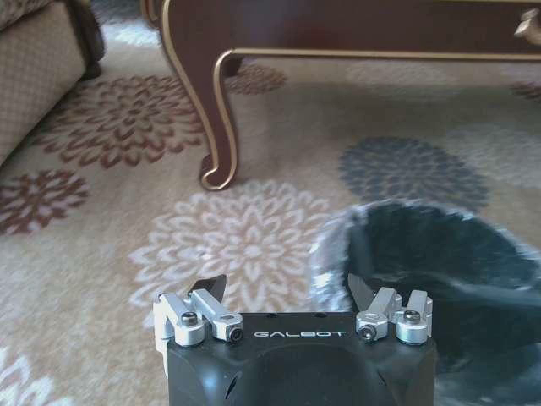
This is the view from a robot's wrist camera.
The camera's distance to the point at x=116, y=366 comes out to 48 cm.
The depth of the point at x=71, y=31 is 105 cm.
The scene depth at the point at x=276, y=200 is 77 cm.
